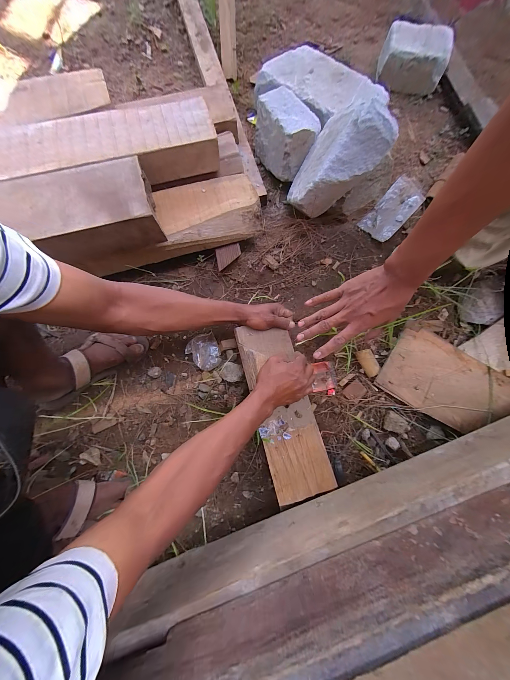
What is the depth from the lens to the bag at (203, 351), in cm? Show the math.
Edge pixels: (196, 335), (212, 370)
Actual span across the view ≈ 9.7 cm
Apparent span = √((212 − 196)² + (370 − 335)²) = 38 px
Focal length ≈ 220 px
Depth = focal length × actual span ÷ apparent span = 220 × 9.7 ÷ 38 = 56.2 cm
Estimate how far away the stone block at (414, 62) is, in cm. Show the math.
Edge pixels: (424, 23), (405, 95)
Actual span across the view ≈ 23.7 cm
Apparent span = √((424 − 405)² + (95 − 23)²) = 74 px
Depth = focal length × actual span ÷ apparent span = 220 × 23.7 ÷ 74 = 70.5 cm
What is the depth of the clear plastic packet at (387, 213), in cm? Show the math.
Edge pixels: (418, 181), (370, 236)
Actual span across the view ≈ 21.1 cm
Apparent span = √((418 − 370)² + (236 − 181)²) = 73 px
Depth = focal length × actual span ÷ apparent span = 220 × 21.1 ÷ 73 = 63.6 cm
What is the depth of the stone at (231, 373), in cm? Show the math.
Edge pixels: (219, 373), (243, 373)
Actual span across the view ≈ 6.0 cm
Apparent span = 243 − 219 = 24 px
Depth = focal length × actual span ÷ apparent span = 220 × 6.0 ÷ 24 = 55.0 cm
